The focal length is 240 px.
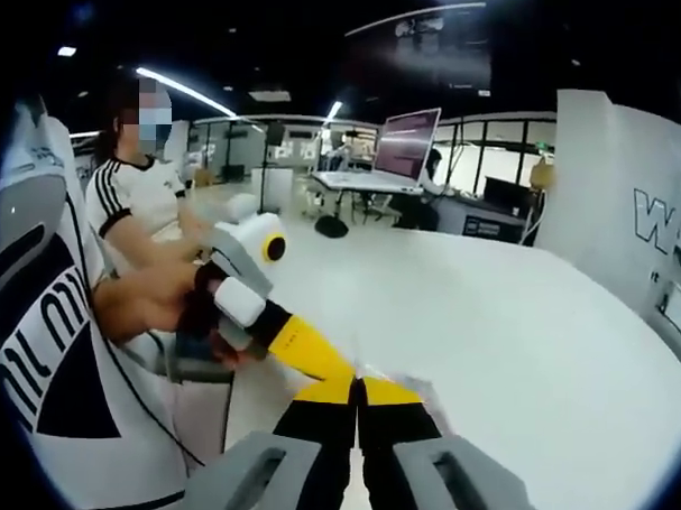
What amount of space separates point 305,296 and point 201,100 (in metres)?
5.899

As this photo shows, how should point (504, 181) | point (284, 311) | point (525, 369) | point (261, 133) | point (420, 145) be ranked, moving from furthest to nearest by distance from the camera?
point (261, 133) → point (504, 181) → point (420, 145) → point (525, 369) → point (284, 311)

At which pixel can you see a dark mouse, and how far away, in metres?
(329, 226), 0.576 metres

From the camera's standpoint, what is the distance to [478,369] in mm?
209

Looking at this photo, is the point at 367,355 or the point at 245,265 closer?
the point at 245,265

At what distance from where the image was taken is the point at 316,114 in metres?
5.233

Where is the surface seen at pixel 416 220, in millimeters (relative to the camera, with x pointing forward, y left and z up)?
(2537, -842, 393)

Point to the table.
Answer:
[518, 316]

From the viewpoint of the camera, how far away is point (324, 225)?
1.909ft

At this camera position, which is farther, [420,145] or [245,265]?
[420,145]

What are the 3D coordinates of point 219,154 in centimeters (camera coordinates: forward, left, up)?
(513.7, 309.8, 261.3)

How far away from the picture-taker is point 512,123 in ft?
9.251

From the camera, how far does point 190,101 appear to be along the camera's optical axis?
3724 millimetres

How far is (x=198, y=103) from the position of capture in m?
3.932

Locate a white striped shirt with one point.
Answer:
(136, 197)

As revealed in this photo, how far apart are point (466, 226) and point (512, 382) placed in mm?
2207

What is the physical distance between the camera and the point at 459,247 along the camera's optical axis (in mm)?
636

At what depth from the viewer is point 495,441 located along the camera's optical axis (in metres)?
0.123

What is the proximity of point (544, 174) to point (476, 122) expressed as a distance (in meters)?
2.701

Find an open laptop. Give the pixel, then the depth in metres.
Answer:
[405,141], 0.679 metres

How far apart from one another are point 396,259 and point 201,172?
6.219m

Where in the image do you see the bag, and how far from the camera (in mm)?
[415,386], 191 mm
